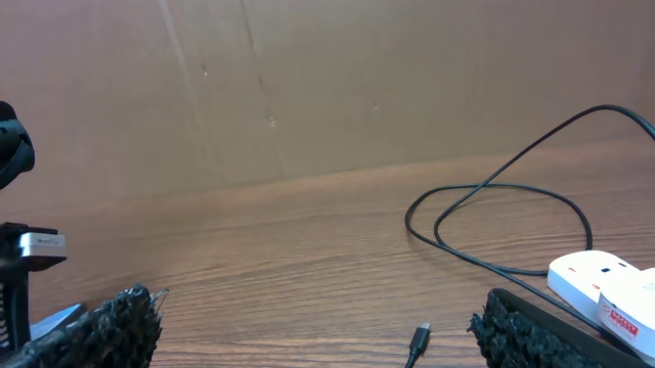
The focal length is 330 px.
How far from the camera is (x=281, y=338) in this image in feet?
1.039

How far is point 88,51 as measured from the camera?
601 mm

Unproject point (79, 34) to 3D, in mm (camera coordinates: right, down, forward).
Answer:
(-440, -266, 591)

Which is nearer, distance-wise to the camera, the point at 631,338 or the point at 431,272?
the point at 631,338

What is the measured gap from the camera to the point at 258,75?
1.929 feet

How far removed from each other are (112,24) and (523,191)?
2.375 feet

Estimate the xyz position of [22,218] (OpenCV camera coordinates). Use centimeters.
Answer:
(-68.5, 8.2, 74.6)

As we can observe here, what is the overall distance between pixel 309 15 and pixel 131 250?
1.549 ft

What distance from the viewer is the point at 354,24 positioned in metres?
0.539

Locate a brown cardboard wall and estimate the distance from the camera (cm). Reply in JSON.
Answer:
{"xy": [306, 92], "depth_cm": 59.2}

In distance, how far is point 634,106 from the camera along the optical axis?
1.787 feet

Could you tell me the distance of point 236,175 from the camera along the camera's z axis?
673 millimetres

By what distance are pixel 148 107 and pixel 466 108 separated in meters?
0.586

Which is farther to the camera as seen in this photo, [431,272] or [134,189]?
[134,189]

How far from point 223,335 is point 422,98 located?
1.545 feet

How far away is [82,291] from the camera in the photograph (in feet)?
1.457

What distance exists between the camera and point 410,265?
14.71 inches

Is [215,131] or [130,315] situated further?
[215,131]
